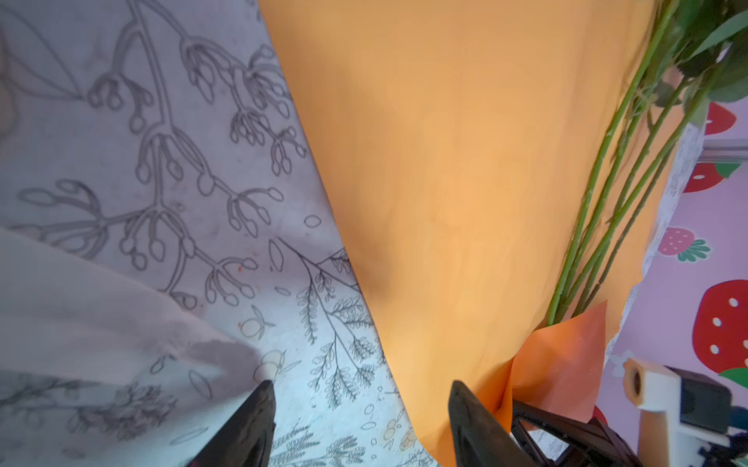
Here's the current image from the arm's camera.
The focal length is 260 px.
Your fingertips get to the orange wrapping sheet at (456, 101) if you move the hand 4.3 centimeters to the right, 8.9 centimeters up and 6.9 centimeters forward.
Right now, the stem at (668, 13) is 36.7 centimeters from the gripper tips.
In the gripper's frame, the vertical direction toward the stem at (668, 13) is up.
